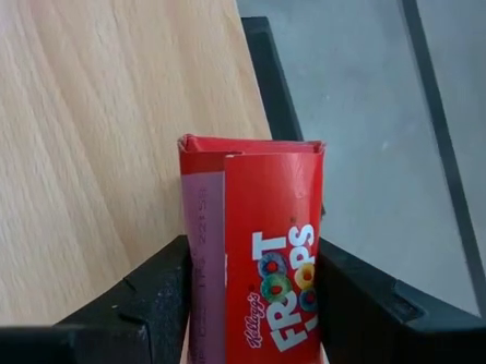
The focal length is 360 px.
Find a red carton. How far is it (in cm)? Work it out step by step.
Location: (250, 179)
Endpoints: (193, 263), (313, 263)
Size in the image = 313 - 193 = 120 px
True size ~ 3.0 cm
Distance from the camera = focal length * true size / size in the image = 360 * 3.0 / 120 = 9.0 cm
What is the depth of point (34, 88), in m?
0.19
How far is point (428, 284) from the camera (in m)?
1.34
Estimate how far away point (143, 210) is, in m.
0.20
